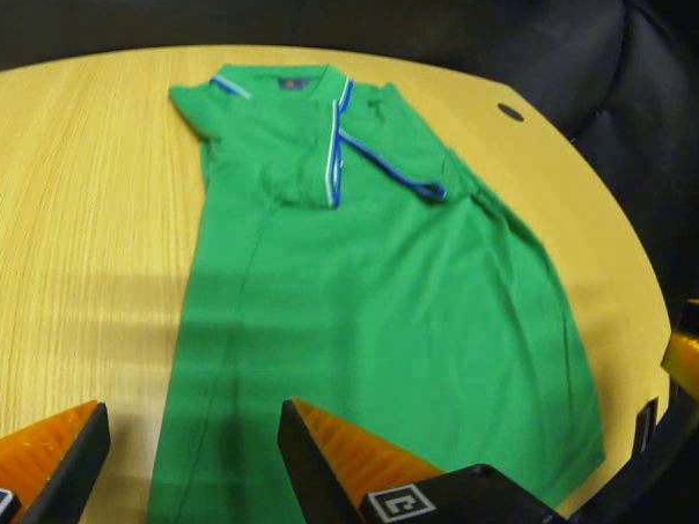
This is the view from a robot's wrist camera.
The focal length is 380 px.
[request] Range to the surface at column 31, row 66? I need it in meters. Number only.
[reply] 0.312
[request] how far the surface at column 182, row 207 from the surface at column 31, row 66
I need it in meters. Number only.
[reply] 0.423
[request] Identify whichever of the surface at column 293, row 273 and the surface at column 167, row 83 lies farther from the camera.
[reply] surface at column 167, row 83
